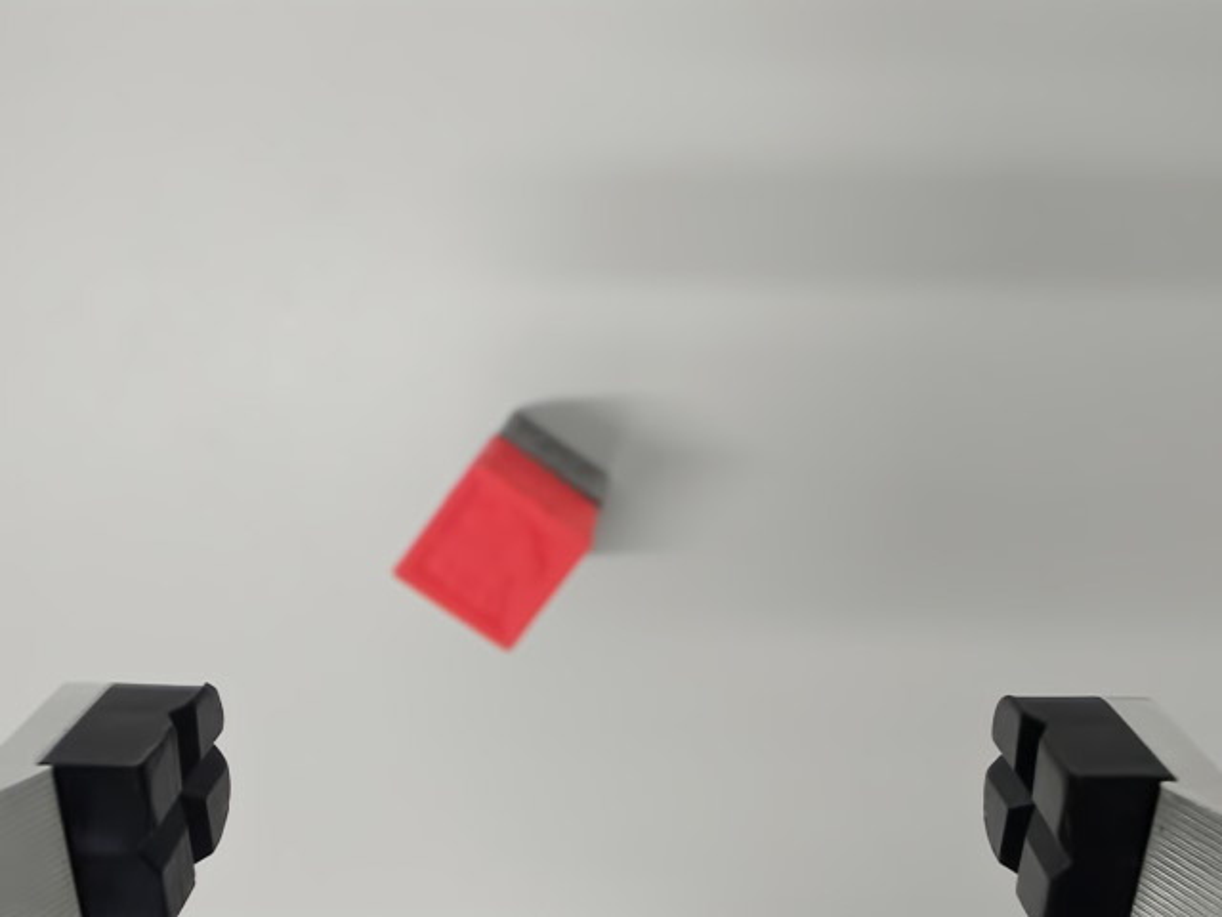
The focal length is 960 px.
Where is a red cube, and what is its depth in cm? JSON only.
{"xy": [497, 545], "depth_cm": 36.0}
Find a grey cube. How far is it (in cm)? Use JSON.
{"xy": [568, 455], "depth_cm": 44.8}
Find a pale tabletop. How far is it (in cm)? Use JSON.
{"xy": [860, 287], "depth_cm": 44.2}
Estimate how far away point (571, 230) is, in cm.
43.8
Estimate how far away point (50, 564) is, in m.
0.474
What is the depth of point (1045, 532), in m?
0.465
